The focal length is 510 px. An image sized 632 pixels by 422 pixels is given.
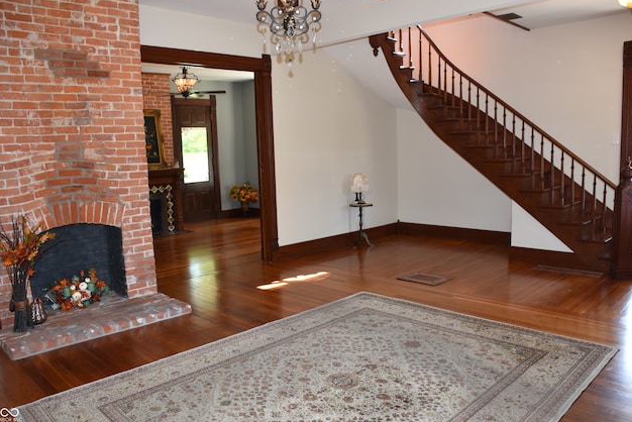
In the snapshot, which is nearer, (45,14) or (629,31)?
(45,14)

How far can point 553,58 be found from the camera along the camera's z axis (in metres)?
7.03

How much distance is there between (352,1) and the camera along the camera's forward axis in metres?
5.64

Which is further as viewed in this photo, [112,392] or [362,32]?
[362,32]

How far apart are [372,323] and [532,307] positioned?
1561mm

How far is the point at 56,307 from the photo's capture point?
15.8 ft

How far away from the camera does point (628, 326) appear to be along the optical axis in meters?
4.19

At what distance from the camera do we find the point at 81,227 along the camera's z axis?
5189 millimetres

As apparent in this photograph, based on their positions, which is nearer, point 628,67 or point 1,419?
point 1,419

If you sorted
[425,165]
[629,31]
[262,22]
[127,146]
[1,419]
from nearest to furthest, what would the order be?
[1,419]
[262,22]
[127,146]
[629,31]
[425,165]

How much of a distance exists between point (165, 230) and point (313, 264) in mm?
4022

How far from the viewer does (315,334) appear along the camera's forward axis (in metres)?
4.22

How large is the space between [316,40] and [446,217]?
3784 millimetres

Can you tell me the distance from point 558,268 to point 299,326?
11.7 feet

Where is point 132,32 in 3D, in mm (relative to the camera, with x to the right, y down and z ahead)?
(-1817, -1767, 5030)

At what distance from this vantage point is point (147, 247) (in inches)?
207

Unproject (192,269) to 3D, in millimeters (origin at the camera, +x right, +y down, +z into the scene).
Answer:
(-1650, 774, 6766)

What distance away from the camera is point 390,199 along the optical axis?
895cm

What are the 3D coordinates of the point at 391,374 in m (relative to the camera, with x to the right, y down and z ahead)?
(0.51, 1.11, 3.47)

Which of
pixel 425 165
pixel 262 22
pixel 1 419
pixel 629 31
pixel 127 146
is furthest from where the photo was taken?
pixel 425 165

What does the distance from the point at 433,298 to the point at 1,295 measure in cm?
398

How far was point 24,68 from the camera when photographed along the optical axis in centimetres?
437

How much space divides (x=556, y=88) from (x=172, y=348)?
6.08m
